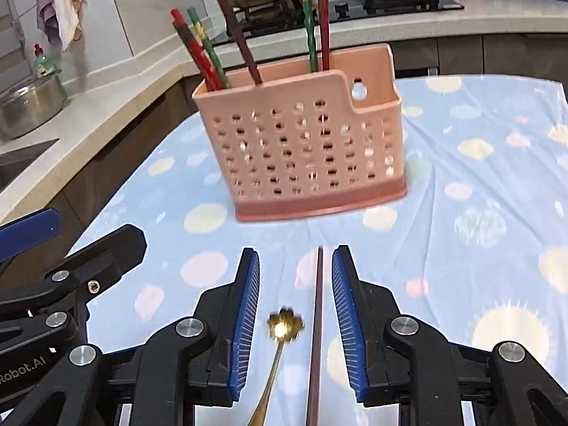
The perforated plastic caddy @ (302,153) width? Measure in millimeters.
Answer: About 179 millimeters, judging by the image.
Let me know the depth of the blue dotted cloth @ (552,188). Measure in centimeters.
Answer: 30 centimeters, roughly.
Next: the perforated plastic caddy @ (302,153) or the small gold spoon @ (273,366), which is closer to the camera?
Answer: The nearer one is the small gold spoon.
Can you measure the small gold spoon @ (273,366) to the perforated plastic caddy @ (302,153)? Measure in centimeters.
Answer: roughly 19 centimeters
